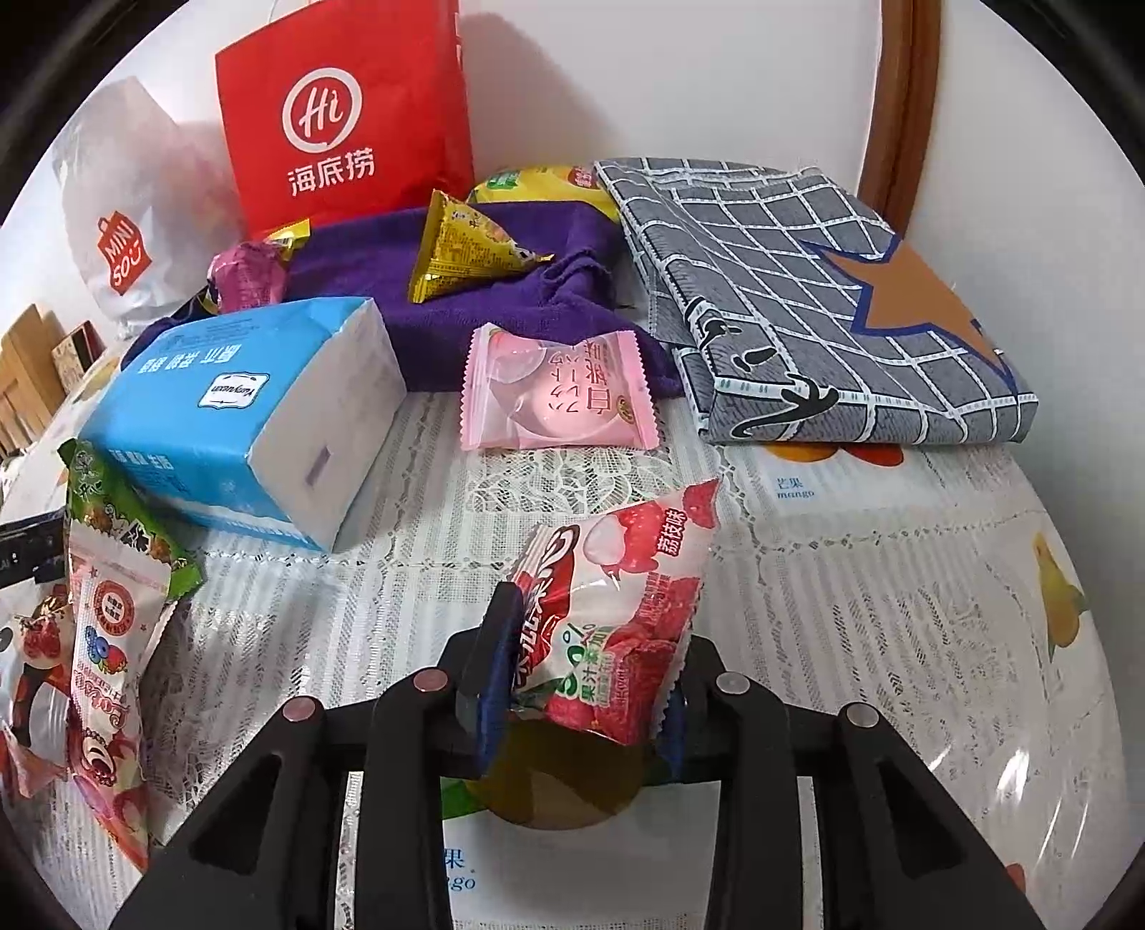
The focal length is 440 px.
Operator: Which of these is closer to the viewer: the large yellow snack bag located at [558, 182] or the red-and-white lychee snack packet located at [610, 586]?
Robot: red-and-white lychee snack packet
Operator: Which of these is closer to the viewer: the pink lychee packet located at [530, 392] or the orange star located at [904, 298]?
Robot: pink lychee packet
Operator: The pink lychee packet located at [530, 392] width, in mm? Roughly is fine. Number only.
Robot: 38
Operator: In the actual world, the orange star located at [904, 298] is how far from the large yellow snack bag located at [558, 182], in mm? Roughly is fine. Number only.
Robot: 294
